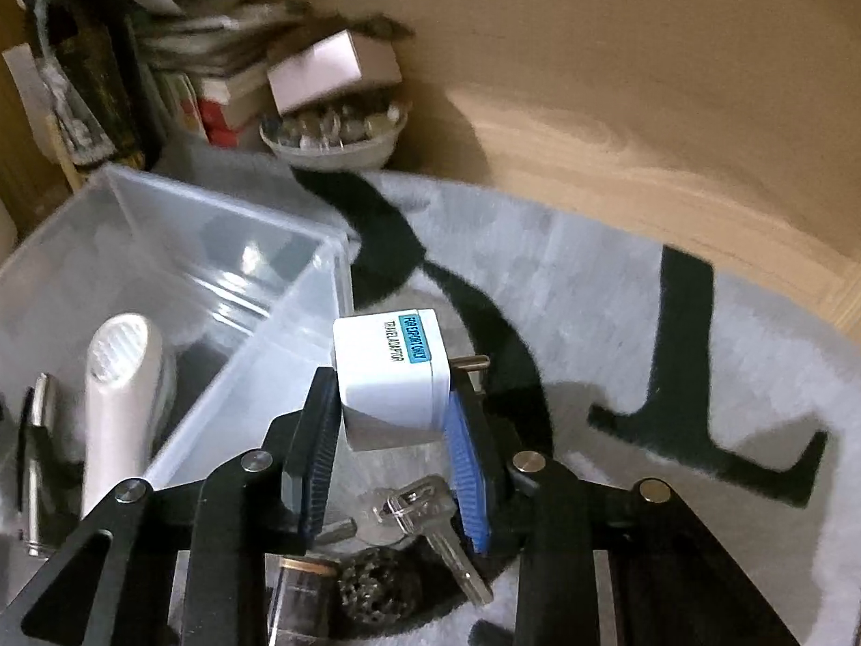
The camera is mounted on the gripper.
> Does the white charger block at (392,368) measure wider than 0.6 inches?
Yes.
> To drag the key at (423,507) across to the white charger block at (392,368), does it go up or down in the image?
Up.
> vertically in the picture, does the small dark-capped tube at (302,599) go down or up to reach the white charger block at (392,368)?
Up.
